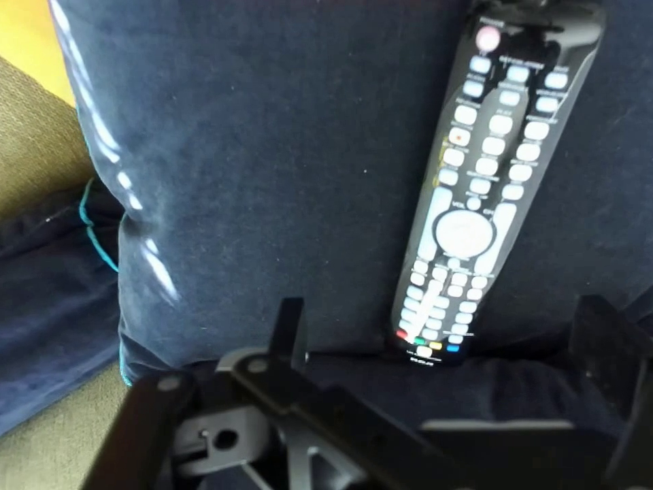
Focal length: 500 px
Euclidean distance the whole remote at (488, 163) to point (547, 156): 2.4 cm.
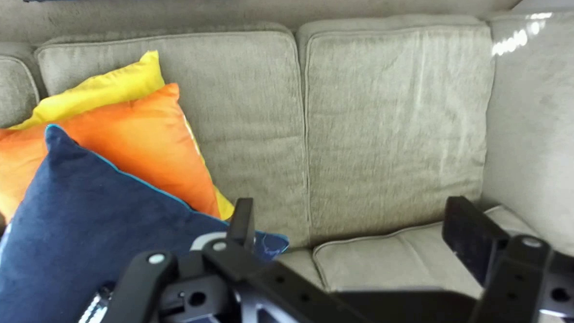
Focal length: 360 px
Euclidean distance the remote at (89, 316) to the pillow at (113, 215): 14.8 cm.
